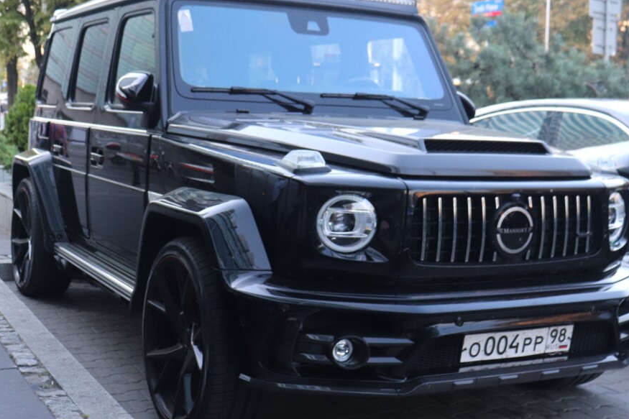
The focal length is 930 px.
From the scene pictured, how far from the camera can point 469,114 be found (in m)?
5.23

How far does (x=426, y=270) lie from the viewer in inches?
137

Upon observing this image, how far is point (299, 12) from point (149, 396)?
7.06 ft

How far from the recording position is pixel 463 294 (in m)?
3.54

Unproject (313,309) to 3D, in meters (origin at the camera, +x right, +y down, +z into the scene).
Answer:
(0.00, 0.36, 3.36)

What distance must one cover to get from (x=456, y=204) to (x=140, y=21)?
2.32 meters

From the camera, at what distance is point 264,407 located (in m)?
4.58

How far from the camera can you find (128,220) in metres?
4.90

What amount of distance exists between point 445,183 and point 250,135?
3.06ft

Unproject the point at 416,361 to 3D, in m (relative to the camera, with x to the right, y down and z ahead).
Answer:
(0.37, 0.56, 3.43)

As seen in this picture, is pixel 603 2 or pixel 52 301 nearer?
pixel 52 301

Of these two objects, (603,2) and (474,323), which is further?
(603,2)

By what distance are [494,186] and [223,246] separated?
1.08 metres

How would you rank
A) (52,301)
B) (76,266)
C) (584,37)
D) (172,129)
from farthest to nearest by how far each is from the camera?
(584,37)
(52,301)
(76,266)
(172,129)

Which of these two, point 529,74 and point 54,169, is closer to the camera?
point 54,169

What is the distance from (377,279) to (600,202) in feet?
3.58

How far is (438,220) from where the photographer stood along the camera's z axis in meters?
3.50

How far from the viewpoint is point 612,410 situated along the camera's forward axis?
4.64 m

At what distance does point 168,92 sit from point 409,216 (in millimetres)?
1663

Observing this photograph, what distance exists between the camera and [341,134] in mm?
3991

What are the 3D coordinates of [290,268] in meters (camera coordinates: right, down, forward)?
(-0.09, 0.22, 3.48)

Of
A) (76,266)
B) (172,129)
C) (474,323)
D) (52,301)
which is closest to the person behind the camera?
(474,323)

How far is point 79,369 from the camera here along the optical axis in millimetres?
5007
